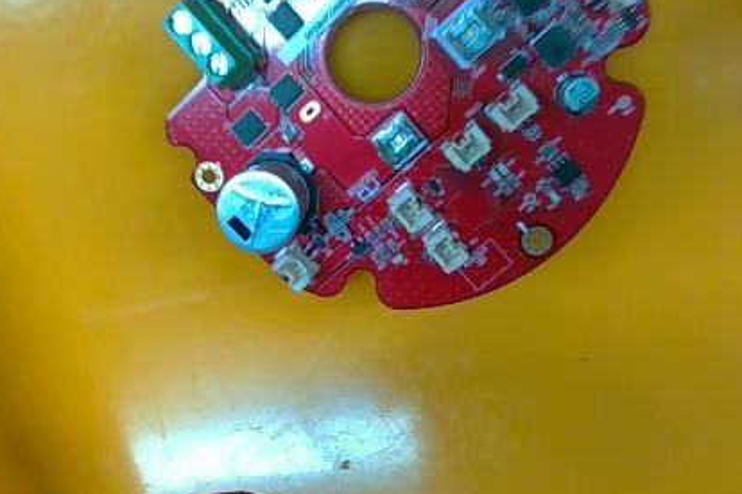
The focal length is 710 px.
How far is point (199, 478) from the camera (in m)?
0.189
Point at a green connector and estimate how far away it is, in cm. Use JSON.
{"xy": [205, 31], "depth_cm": 12.7}
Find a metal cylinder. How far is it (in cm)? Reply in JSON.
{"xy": [267, 206], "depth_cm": 13.2}
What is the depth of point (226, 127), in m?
0.145
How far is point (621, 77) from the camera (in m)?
0.144
